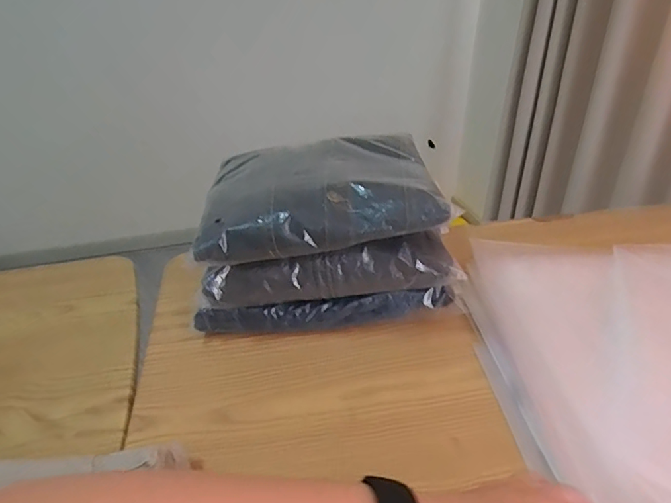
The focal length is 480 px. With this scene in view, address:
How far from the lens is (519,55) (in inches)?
56.54

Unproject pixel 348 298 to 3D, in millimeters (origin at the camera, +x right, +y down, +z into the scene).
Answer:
(15, 55, 569)

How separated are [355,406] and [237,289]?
0.596ft

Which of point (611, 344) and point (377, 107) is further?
point (377, 107)

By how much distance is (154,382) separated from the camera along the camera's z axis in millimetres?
528

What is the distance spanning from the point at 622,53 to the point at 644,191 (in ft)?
1.08

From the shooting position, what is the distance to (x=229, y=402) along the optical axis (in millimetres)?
496

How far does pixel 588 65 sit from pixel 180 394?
4.114 feet

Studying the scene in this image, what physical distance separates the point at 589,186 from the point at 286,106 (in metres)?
0.83

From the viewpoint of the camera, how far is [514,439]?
1.482 ft

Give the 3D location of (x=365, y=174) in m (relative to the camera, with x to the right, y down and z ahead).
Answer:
(0.033, -0.085, 0.530)

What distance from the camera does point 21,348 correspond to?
570mm

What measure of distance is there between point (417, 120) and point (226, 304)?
69.07 inches

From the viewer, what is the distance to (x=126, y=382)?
53.1 centimetres

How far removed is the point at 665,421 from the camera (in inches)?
17.37

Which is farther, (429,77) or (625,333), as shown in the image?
(429,77)

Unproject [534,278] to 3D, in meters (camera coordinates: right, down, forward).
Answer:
(0.256, 0.035, 0.619)

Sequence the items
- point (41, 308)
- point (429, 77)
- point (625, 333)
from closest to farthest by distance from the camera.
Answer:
point (625, 333) < point (41, 308) < point (429, 77)

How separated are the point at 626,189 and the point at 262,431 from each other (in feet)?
3.61

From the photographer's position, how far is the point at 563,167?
139.1 cm

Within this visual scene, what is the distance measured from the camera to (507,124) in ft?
5.03

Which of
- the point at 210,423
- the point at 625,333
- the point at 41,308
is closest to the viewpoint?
the point at 210,423

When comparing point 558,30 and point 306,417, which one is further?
point 558,30
